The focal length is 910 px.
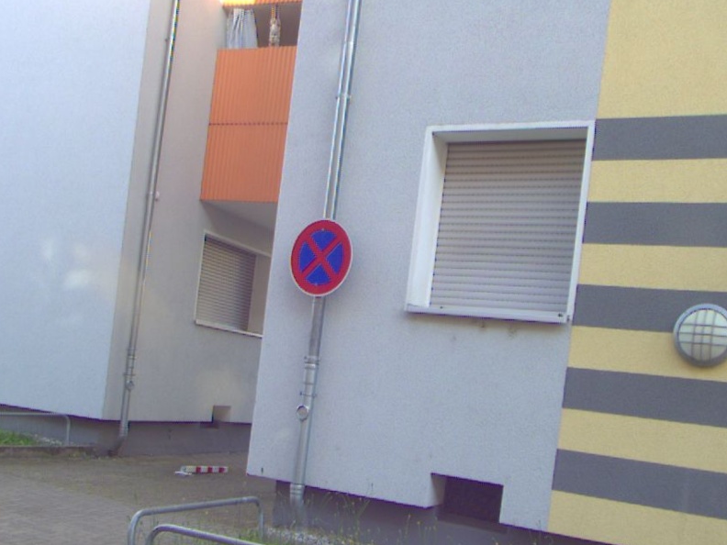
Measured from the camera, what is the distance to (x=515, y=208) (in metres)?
7.06

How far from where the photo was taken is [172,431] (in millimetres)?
13309

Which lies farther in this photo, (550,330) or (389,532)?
(389,532)

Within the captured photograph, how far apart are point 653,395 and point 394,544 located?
2.25 metres

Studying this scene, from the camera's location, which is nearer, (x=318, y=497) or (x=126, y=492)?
(x=318, y=497)

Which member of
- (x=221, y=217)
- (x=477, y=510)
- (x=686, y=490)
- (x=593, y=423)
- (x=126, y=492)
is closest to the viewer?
(x=686, y=490)

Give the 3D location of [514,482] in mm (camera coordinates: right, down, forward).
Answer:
(1076, 1437, 6369)

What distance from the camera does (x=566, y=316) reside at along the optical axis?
673 centimetres

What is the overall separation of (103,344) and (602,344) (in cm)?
746

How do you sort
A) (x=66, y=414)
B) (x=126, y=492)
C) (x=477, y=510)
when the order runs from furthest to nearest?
(x=66, y=414) > (x=126, y=492) > (x=477, y=510)

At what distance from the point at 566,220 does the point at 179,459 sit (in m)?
7.99

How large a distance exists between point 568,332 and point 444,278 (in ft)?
3.88

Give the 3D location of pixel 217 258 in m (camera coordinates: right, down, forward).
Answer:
(-2.34, -0.20, 14.50)

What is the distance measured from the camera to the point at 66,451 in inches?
445

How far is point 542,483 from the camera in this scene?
626 centimetres

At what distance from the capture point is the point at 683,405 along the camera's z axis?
5.93 m

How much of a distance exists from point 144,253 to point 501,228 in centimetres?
642

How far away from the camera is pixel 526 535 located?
641 cm

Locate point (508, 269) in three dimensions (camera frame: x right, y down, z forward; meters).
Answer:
(1.09, -0.01, 6.98)

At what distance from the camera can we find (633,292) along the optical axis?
620 cm

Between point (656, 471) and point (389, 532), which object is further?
point (389, 532)

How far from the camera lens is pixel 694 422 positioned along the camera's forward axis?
5.87 meters

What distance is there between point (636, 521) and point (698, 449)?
1.99ft
